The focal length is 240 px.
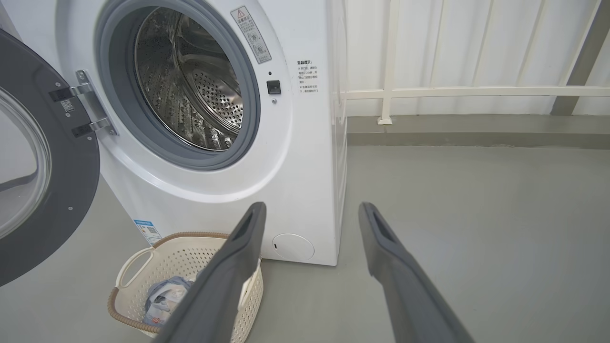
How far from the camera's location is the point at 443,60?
0.99 m

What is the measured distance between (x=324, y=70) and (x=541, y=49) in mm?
1126

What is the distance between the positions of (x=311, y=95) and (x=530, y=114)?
51.11 inches

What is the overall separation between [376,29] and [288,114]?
83.1cm

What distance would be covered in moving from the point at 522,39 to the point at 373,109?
2.049ft

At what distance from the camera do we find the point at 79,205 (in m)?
0.45

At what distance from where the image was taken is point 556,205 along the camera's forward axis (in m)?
0.67

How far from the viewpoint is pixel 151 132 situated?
50.2 centimetres

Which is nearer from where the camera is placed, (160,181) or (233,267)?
(233,267)

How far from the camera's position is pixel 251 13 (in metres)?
0.32

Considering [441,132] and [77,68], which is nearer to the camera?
[77,68]

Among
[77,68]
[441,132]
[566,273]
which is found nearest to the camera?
[77,68]

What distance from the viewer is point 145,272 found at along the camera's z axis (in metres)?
0.51

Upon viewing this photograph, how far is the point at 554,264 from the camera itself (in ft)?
1.70

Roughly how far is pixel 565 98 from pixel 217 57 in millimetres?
1459

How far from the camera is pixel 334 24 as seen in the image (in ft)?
1.07

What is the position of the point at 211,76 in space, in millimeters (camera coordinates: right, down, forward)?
(-274, -277, 702)

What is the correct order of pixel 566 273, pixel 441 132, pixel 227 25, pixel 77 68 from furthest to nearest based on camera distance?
pixel 441 132
pixel 566 273
pixel 77 68
pixel 227 25

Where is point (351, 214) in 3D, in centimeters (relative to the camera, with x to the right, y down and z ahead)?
(15.0, 14.0, 73.7)

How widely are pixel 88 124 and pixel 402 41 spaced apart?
109.2cm

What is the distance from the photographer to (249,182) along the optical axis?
493mm

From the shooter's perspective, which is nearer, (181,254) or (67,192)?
(67,192)

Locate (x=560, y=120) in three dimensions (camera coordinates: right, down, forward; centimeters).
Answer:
(114.8, -21.8, 100.3)
